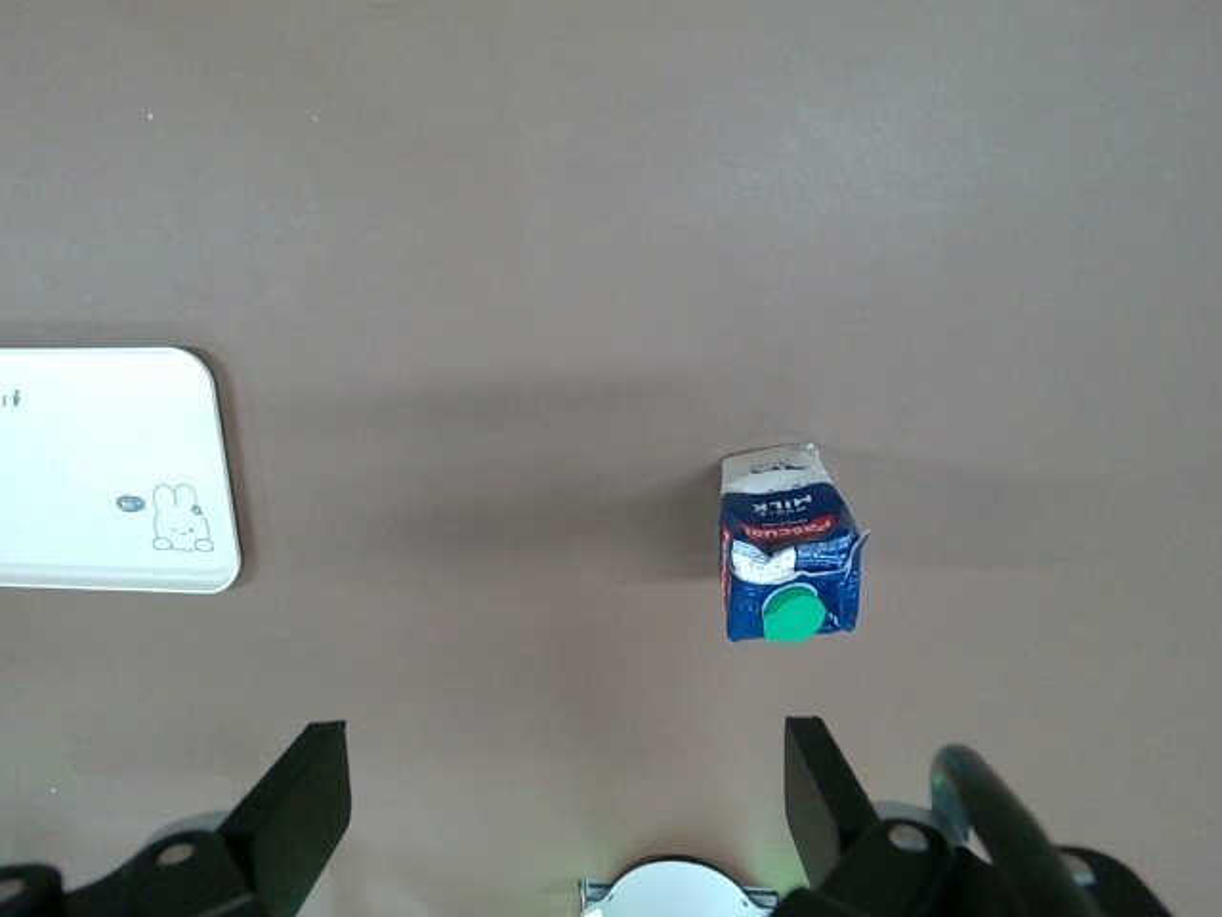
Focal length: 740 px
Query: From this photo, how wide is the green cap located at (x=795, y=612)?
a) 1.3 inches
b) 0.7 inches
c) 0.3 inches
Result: a
